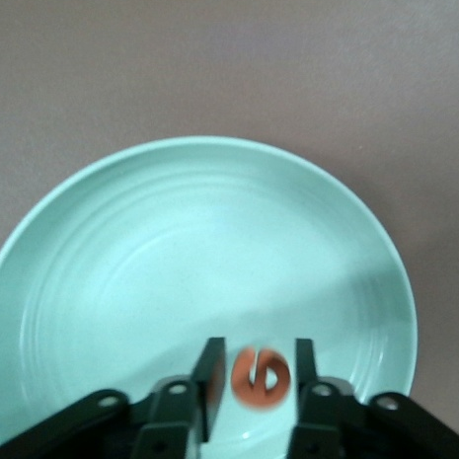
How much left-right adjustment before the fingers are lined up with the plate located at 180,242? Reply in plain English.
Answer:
In the left-right direction, the plate located at 180,242 is displaced from the claw by 0.040 meters left.
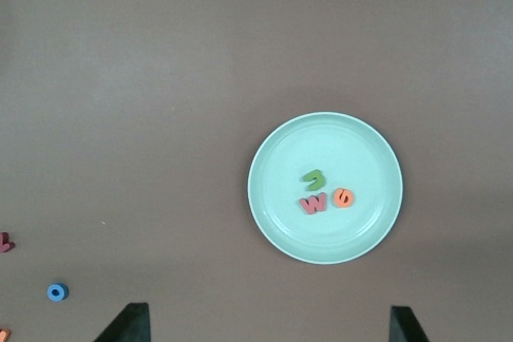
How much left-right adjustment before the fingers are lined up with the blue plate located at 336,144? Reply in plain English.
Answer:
In the left-right direction, the blue plate located at 336,144 is displaced from the claw by 0.061 meters right.
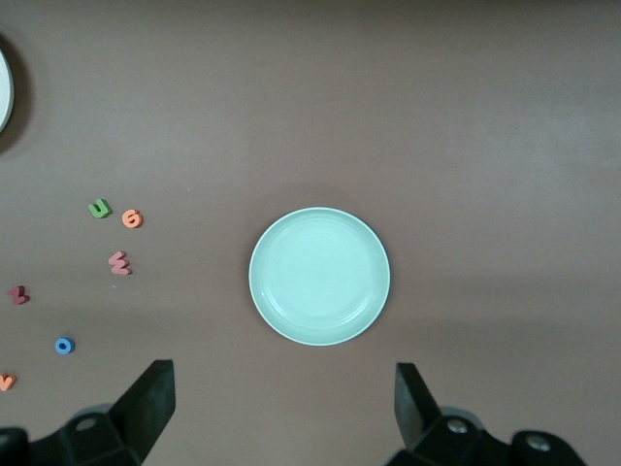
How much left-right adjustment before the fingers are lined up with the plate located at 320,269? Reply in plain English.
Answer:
In the left-right direction, the plate located at 320,269 is displaced from the claw by 0.026 meters right.
